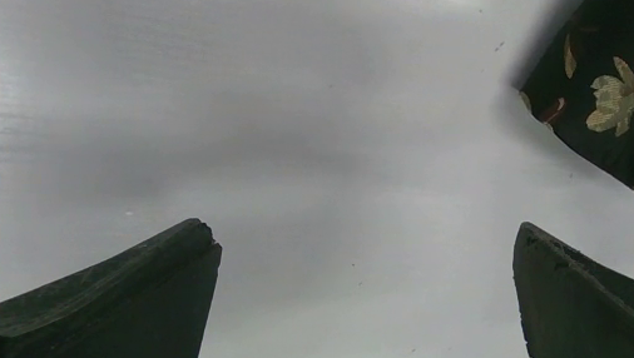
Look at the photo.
Looking through the camera, the spot at pixel x=382, y=0 is about 20.1 centimeters away.
The range from the camera to the spot at pixel x=196, y=175 is 20.1 centimeters.
Between the spot at pixel x=400, y=98 and the spot at pixel x=435, y=298, the one closer to the camera is the spot at pixel x=400, y=98.
Comparing how far the spot at pixel x=123, y=68 and the spot at pixel x=320, y=179 are from the camera, the farther is the spot at pixel x=320, y=179.
The 3D distance between the spot at pixel x=435, y=298 and the spot at pixel x=382, y=0 comes to 14.8 centimeters.
The depth of the spot at pixel x=342, y=327 is 25.2 centimeters.
